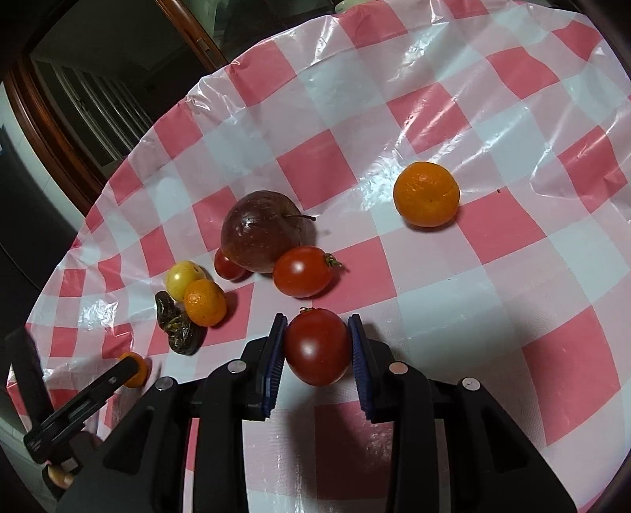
Work out which of the spot at (323,330) and the spot at (144,184) is closer to the camera. -> spot at (323,330)
Estimate how far from the lens the spot at (165,105) is. Give it in mm. -> 2293
Depth of the spot at (159,149) from the viewer, in mm? -> 204
Of the spot at (450,364) and the spot at (379,60), which lies nearer to the camera? -> spot at (450,364)
How far does the camera sit from the spot at (322,449), in mm? -> 99
